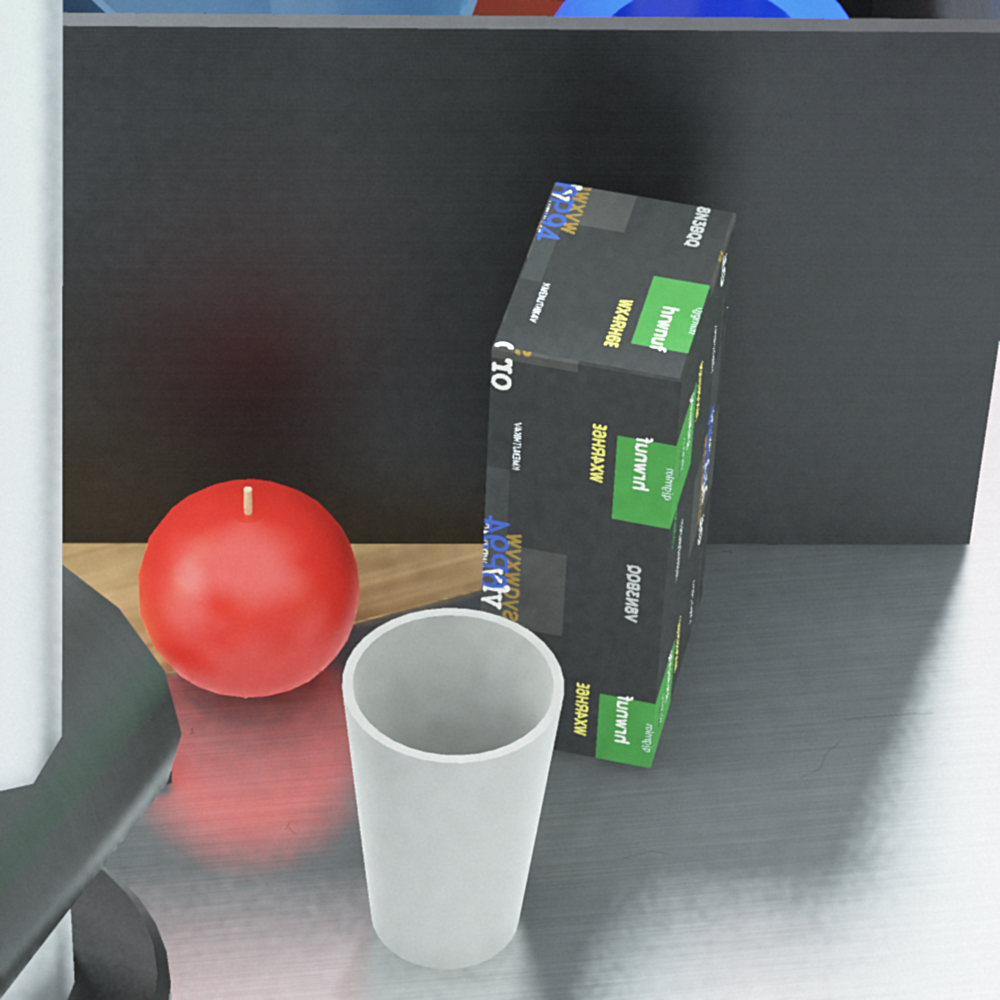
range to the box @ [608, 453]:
1.29m
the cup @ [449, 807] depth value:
1.24m
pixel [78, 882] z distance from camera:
1.19m
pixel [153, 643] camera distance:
1.37m
